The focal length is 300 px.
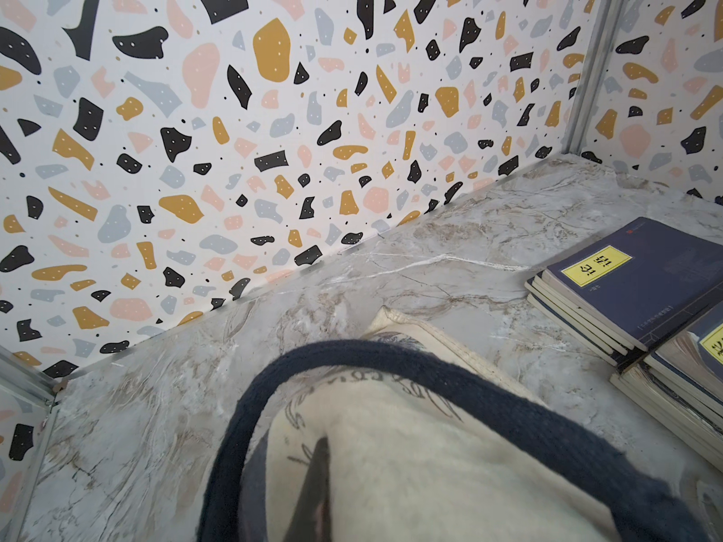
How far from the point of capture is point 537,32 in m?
0.590

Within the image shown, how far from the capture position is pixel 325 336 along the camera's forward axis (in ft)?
1.560

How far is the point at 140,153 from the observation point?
1.349 feet

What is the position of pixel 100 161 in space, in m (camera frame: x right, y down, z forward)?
(-0.354, -0.138, 0.394)

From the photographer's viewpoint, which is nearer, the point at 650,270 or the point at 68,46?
the point at 68,46

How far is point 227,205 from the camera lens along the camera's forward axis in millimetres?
502

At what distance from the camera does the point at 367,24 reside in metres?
0.462

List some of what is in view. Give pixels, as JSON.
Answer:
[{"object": "navy handle", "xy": [381, 362]}]

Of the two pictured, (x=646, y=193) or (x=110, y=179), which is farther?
(x=646, y=193)

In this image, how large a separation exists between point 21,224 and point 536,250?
0.770 m

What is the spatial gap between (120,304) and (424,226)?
578 mm

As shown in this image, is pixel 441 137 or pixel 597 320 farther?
pixel 441 137

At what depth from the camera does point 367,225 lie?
650mm

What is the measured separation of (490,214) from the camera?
2.047ft

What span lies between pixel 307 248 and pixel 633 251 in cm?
50.7

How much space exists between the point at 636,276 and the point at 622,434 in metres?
0.183

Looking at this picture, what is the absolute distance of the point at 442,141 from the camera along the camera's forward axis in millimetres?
624

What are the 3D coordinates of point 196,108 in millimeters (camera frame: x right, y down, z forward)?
(-230, -211, 416)
